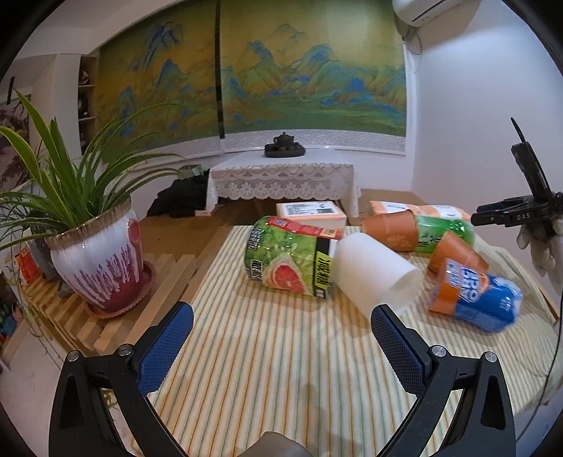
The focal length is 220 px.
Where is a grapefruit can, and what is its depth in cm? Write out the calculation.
Location: (288, 254)
Endpoints: (246, 245), (331, 263)
Size in the image = √((331 - 246)² + (263 - 245)²) = 87 px
Real size ≈ 9.3 cm
Distance = focal length × real size / size in the image = 220 × 9.3 / 87 = 23.5 cm
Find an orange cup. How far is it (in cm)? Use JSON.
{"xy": [452, 248], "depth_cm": 22.8}
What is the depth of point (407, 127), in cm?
137.7
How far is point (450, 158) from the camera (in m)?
1.01
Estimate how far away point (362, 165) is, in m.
1.59
